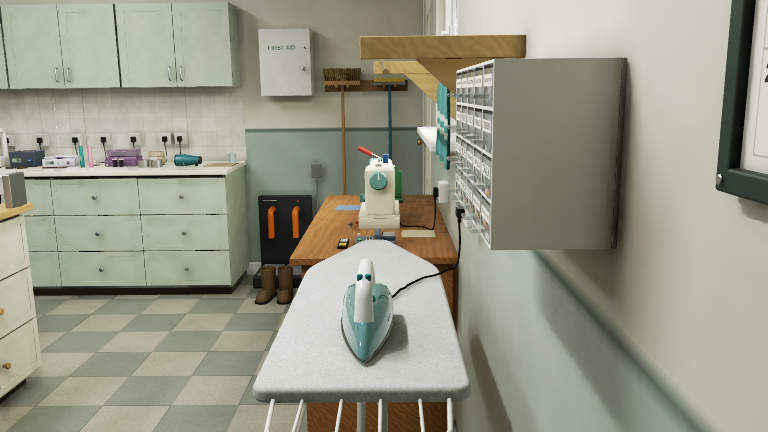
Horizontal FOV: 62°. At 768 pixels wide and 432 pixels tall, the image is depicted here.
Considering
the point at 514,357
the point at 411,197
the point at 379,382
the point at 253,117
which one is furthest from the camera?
the point at 253,117

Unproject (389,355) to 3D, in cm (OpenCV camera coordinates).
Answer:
(1.0, 26.5, 121.9)

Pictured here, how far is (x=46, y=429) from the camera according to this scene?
2684 mm

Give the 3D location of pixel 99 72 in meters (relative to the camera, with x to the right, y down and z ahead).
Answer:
(-1.964, -0.991, 4.428)

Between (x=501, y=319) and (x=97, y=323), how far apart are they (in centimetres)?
322.3

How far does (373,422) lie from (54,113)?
3617 mm

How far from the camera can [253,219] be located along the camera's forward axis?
485.8cm

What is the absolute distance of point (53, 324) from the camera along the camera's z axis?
3914mm

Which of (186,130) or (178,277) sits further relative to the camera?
(186,130)

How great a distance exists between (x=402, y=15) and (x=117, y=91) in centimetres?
214.4

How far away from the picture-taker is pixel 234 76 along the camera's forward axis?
448.8cm

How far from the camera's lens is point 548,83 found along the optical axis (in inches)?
26.26

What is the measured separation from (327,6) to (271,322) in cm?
225.3

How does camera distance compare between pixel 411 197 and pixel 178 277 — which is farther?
pixel 178 277

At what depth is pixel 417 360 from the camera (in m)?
1.20

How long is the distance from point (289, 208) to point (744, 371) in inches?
175.11

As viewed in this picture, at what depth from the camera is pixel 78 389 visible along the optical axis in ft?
9.99

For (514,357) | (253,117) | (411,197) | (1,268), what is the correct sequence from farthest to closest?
(253,117) → (411,197) → (1,268) → (514,357)

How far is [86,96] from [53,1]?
2.261 feet

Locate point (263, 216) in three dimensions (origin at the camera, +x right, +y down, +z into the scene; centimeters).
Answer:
(-90.2, 0.4, 480.2)

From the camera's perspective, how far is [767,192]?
0.39 meters

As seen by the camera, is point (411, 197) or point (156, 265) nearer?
point (411, 197)

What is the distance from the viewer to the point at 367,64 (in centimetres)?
463.2
